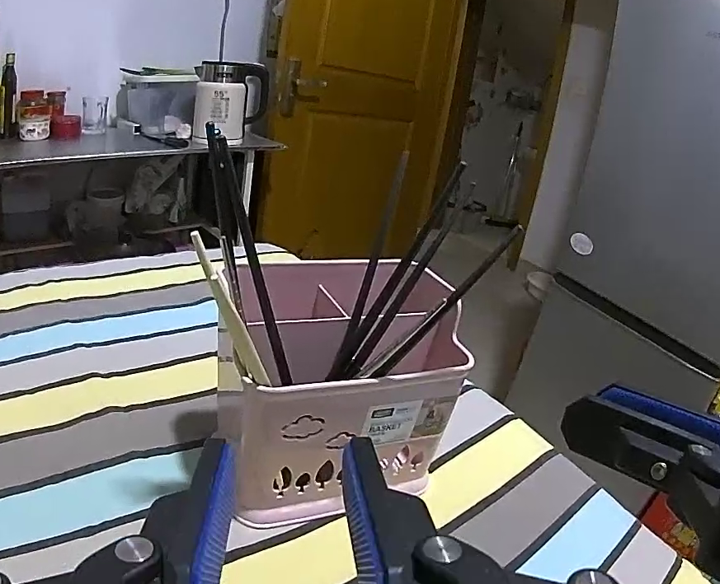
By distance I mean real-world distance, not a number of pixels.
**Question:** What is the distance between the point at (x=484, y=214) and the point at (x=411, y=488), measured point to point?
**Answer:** 3.78m.

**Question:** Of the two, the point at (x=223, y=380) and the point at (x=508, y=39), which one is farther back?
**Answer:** The point at (x=508, y=39).

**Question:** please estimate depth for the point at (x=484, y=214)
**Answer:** 3.92m.

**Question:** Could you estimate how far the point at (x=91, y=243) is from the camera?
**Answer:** 1.37m.

